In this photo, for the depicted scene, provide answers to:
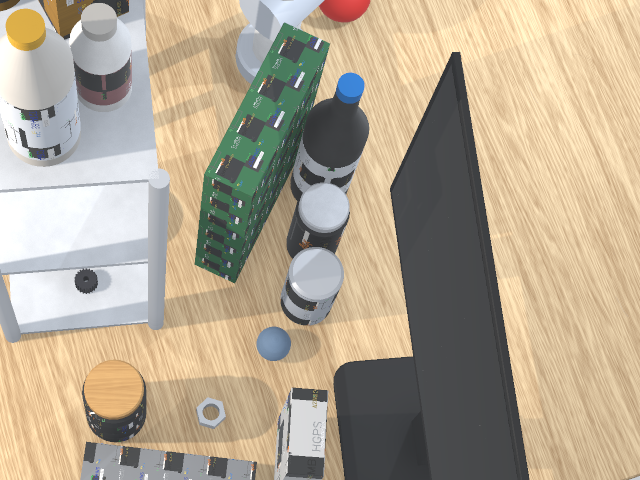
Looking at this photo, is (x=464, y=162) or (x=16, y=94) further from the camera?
(x=464, y=162)

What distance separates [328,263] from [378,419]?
8.34 inches

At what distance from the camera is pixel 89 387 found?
1533 mm

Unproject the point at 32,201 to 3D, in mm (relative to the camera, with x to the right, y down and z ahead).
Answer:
(-311, -42, 1483)

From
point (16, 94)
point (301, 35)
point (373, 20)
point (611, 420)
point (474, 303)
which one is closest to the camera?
point (16, 94)

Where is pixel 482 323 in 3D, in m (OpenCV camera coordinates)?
(0.153, 0.079, 1.295)

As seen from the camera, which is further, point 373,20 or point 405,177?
point 373,20

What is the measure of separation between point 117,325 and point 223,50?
407 mm

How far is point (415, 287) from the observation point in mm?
1573

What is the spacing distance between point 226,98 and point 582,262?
20.39 inches

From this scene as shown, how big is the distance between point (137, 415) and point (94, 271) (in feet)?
0.767

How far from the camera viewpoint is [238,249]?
1.616 m

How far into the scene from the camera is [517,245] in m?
1.801

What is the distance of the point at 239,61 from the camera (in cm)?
181.1

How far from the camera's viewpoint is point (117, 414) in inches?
60.09

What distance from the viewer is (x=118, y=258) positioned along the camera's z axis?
1.473 metres

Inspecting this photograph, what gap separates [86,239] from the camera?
1476 mm

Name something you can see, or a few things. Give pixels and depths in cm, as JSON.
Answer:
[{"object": "gear", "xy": [87, 277], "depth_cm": 169.6}, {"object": "nut", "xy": [210, 422], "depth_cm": 165.9}]
